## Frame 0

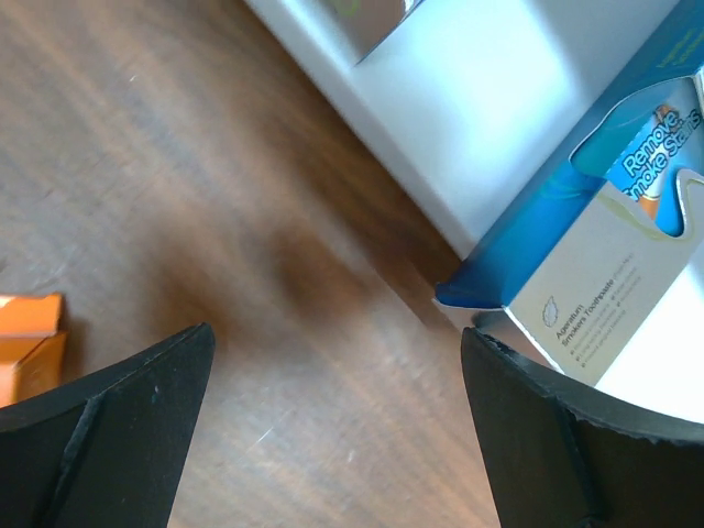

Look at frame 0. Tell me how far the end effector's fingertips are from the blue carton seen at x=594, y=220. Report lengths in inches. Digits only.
3.6

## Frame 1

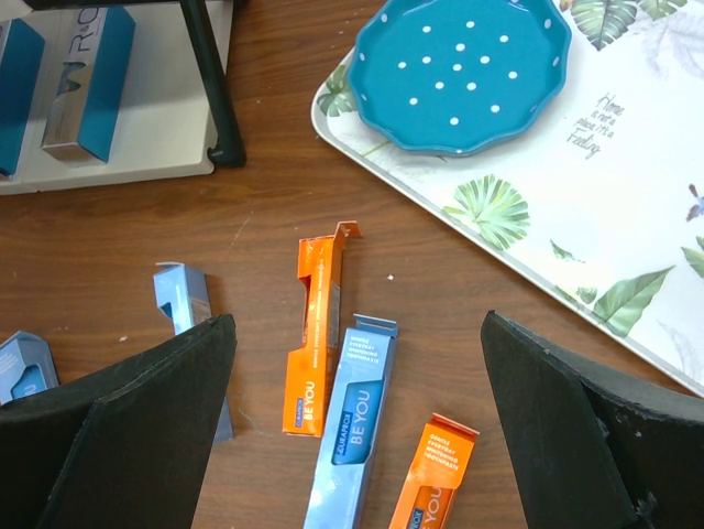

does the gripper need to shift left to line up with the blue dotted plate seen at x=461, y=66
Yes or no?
No.

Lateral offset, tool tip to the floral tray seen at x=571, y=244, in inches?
right: 6.8

